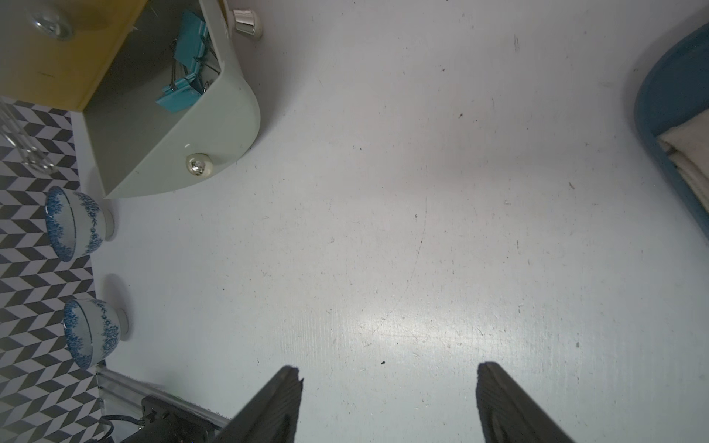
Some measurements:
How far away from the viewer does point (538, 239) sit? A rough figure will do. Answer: 18 cm
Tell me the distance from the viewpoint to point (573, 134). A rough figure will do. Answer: 17 cm
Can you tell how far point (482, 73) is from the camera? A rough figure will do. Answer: 18 cm
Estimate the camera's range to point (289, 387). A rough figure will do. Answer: 8 cm
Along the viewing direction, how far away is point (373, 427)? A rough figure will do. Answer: 25 cm
